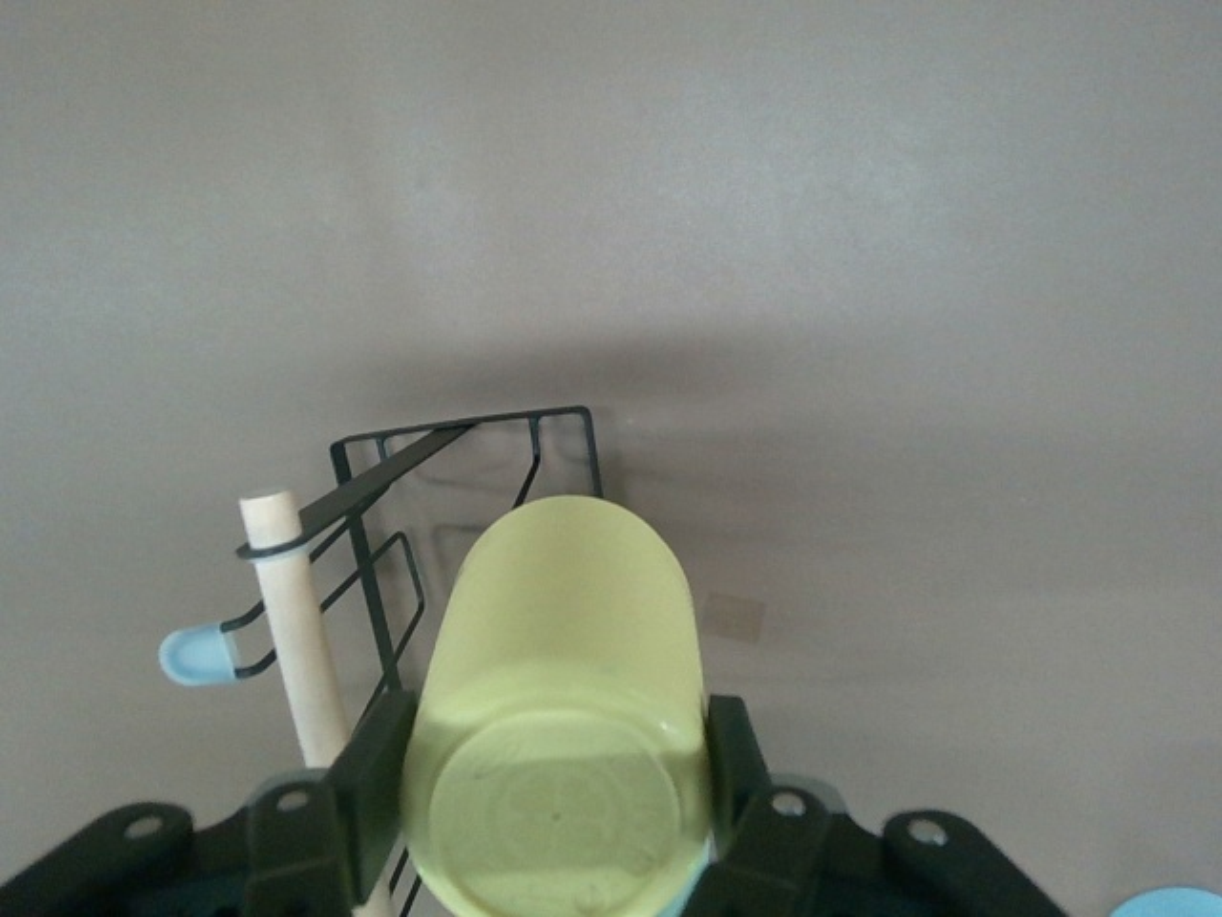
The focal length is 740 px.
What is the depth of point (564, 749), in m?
0.118
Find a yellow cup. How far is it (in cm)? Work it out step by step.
Location: (558, 765)
Endpoints: (421, 706), (703, 706)
Span in the image = 703 - 421 = 282 px
Physical span ≈ 4.9 cm
Distance from the camera = focal length * physical span / span in the image = 740 * 4.9 / 282 = 12.9 cm
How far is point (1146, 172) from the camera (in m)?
0.309
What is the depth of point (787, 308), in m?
0.338
